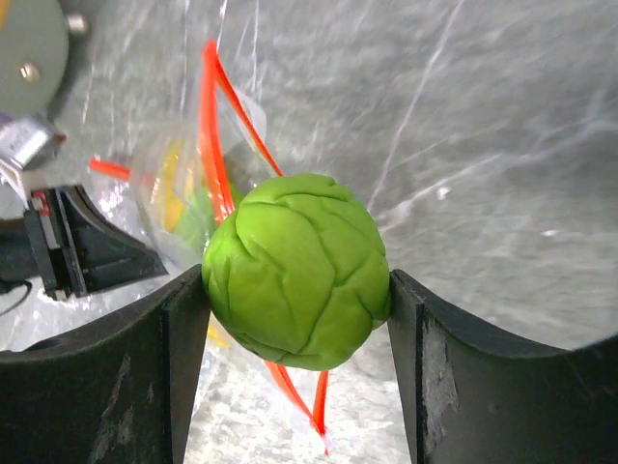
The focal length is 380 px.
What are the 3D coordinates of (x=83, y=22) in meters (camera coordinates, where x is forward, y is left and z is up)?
(0.501, 0.311, 0.275)

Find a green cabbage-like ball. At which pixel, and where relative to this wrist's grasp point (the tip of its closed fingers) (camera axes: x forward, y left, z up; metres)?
[297, 270], offset (-0.029, 0.003, 0.004)

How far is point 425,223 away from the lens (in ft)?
0.969

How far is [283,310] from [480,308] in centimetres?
20.3

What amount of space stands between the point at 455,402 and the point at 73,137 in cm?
59.8

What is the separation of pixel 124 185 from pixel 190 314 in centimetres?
40.6

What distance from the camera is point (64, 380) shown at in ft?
0.200

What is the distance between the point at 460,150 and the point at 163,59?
0.358 metres

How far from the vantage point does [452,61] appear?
29.1cm

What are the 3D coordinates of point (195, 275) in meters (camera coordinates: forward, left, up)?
(0.133, 0.042, -0.016)

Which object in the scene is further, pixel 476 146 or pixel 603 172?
pixel 476 146

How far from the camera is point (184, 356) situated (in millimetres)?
115

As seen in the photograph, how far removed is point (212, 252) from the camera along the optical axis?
0.130 meters

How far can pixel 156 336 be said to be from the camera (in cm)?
9.6

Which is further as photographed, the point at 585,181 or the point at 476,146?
the point at 476,146

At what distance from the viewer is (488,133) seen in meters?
0.277

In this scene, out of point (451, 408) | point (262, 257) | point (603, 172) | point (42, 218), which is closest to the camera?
point (451, 408)

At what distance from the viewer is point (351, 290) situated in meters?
0.125
